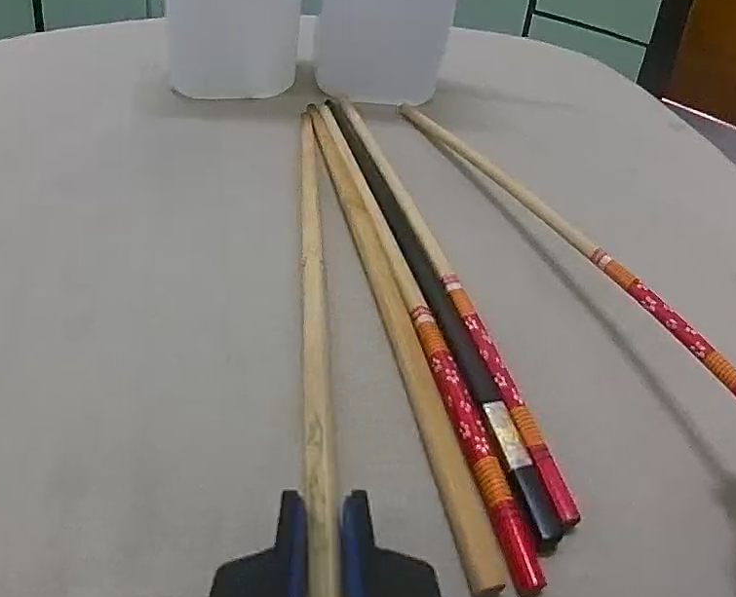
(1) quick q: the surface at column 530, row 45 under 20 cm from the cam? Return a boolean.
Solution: false
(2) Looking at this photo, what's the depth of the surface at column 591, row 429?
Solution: 15.3 cm
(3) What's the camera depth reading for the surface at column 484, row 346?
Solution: 16.6 cm
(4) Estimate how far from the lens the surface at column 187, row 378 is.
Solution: 14.8 cm
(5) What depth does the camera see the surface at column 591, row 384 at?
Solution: 16.5 cm
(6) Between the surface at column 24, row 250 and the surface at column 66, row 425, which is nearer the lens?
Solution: the surface at column 66, row 425
